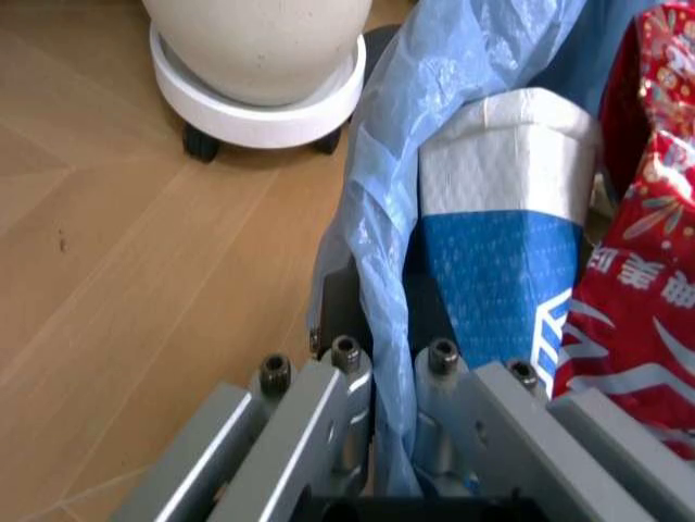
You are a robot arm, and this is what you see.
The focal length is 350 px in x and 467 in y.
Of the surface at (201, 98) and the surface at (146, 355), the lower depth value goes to the surface at (146, 355).
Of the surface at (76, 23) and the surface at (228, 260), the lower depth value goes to the surface at (228, 260).
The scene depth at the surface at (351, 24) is 547 millimeters.
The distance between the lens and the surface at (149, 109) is 696 millimeters.
